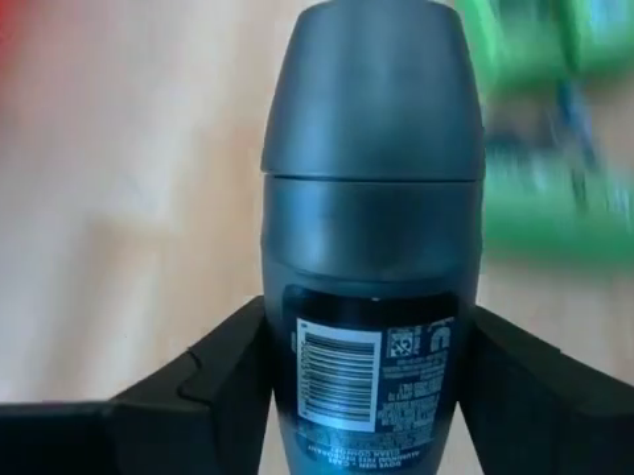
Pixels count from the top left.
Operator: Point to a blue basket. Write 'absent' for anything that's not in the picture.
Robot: absent
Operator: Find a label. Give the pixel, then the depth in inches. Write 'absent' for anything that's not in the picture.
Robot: (371, 383), 3.0 in
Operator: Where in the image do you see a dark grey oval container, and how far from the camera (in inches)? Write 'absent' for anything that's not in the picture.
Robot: (371, 198), 2.8 in
